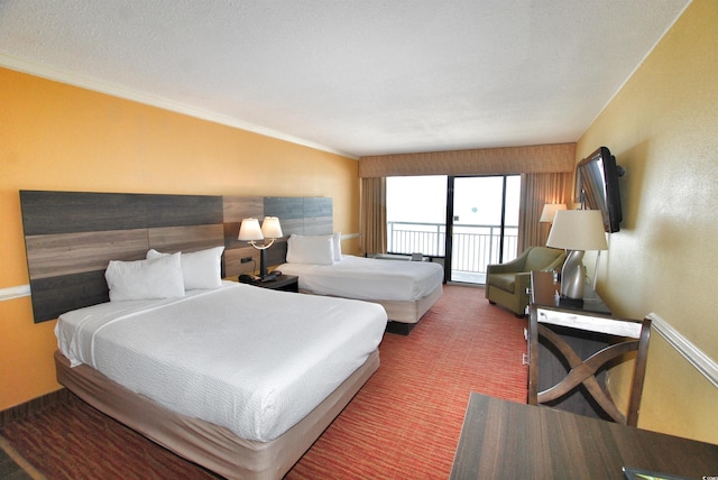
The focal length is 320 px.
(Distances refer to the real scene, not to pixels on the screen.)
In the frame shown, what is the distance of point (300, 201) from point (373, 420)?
11.2 feet

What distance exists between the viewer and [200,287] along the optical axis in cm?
314

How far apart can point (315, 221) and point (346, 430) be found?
11.7 ft

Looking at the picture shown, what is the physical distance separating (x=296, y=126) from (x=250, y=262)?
6.11ft

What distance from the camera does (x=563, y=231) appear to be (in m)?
2.18

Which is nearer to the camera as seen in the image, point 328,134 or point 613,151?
point 613,151

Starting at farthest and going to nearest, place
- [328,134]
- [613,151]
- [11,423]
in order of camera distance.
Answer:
[328,134]
[613,151]
[11,423]

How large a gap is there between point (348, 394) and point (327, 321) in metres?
0.56

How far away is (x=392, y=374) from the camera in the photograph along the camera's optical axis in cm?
295

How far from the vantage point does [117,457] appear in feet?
6.47

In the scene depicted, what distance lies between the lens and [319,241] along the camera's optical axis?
4578 mm

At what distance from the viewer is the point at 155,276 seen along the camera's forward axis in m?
2.77

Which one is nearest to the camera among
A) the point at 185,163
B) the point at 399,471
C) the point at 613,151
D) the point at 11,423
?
the point at 399,471

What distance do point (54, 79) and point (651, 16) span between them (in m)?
3.89

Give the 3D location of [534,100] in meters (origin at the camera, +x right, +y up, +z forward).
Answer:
(1.67, 1.33, 3.06)

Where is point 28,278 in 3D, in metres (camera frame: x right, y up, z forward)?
(-2.43, -0.28, 2.36)

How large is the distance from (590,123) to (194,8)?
13.9ft

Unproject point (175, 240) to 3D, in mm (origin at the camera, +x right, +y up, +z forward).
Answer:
(-1853, -6, 3246)

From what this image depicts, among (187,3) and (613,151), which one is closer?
(187,3)

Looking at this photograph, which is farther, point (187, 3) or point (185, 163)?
point (185, 163)

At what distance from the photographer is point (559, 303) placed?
7.23 ft

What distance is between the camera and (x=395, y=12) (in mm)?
1697

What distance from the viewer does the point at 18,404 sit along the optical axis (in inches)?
92.4
